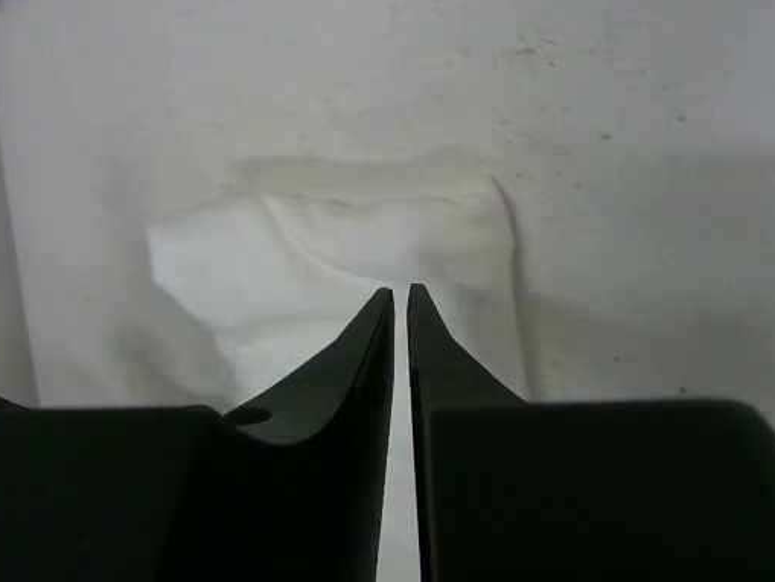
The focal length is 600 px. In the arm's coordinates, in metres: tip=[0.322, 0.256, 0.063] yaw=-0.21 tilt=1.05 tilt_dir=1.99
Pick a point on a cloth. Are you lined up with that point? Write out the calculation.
Cloth: pixel (274, 270)
Going straight down, the gripper lands at: (487, 279)
Error right in the image ≈ -0.076 m
Error up in the image ≈ -0.003 m
Image right, in the arm's axes = (cos(yaw), sin(yaw)) = (cos(-0.21), sin(-0.21)) = (0.978, -0.208)
Image up, in the arm's axes = (-sin(yaw), cos(yaw)) = (0.208, 0.978)
Move = error right × image right + error up × image up = -0.076 × (0.978, -0.208) + (-0.003) × (0.208, 0.978) = (-0.075, 0.013) m
Target = tip + move = (0.322, 0.256) + (-0.075, 0.013) = (0.247, 0.269) m
Distance to move = √((-0.075)² + 0.013²) = 0.076 m
Lined up (within 0.02 m)? 0.076 ≥ 0.02, so no
